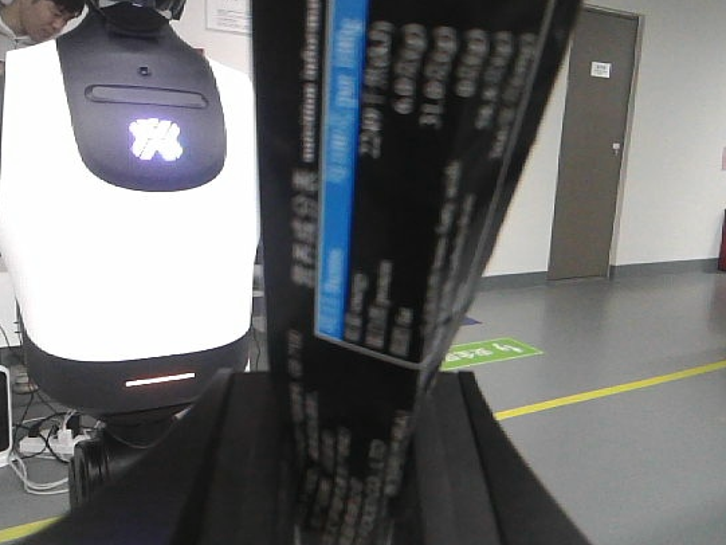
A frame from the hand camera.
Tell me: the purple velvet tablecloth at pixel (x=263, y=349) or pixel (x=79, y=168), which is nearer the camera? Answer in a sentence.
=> I can't find the purple velvet tablecloth in this picture.
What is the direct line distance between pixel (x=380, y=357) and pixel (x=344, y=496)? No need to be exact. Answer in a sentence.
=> The straight-line distance between pixel (x=380, y=357) and pixel (x=344, y=496) is 28 mm.
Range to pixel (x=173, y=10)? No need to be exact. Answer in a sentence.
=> In camera coordinates, pixel (x=173, y=10) has a depth of 791 mm.
